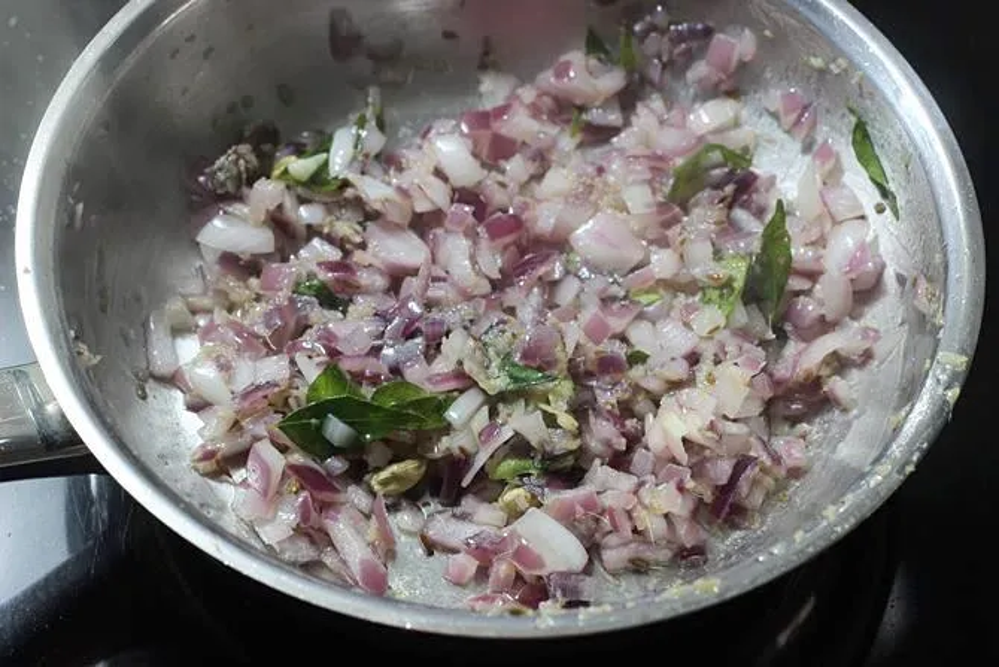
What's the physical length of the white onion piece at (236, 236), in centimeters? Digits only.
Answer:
1.9
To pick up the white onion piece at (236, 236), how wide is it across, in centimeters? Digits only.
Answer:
0.9
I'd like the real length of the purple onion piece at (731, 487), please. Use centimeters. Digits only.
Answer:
1.6
